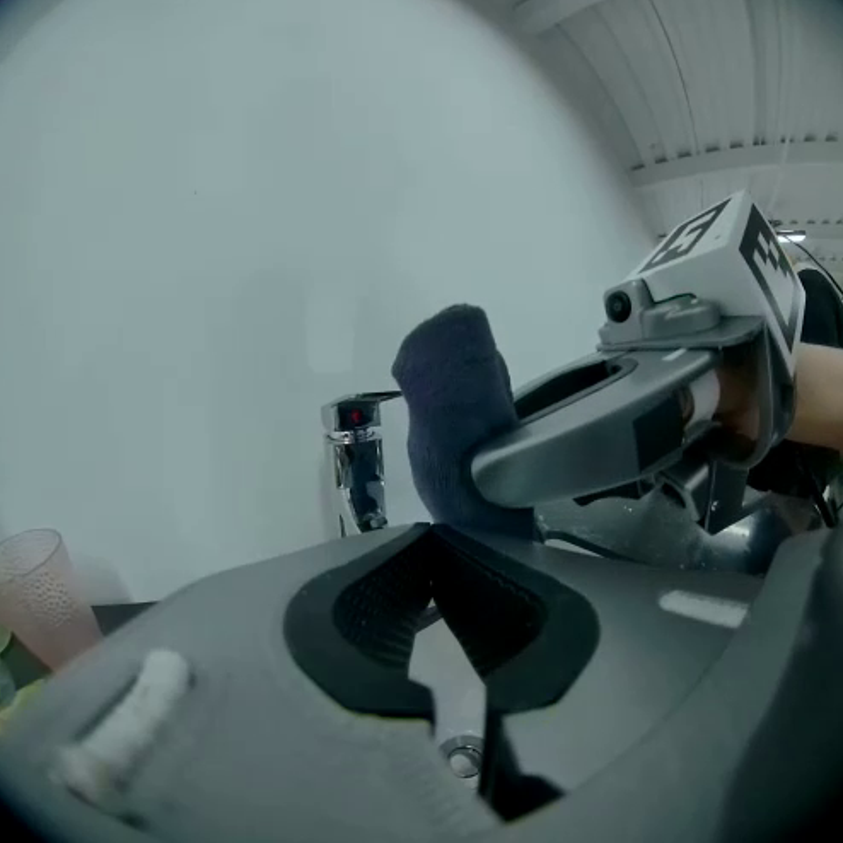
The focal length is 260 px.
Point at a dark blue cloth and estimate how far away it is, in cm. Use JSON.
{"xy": [451, 377], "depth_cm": 8.7}
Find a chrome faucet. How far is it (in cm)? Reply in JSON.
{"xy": [352, 420], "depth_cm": 18.3}
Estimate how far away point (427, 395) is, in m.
0.09
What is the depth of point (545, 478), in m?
0.08
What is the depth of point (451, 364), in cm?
8.7
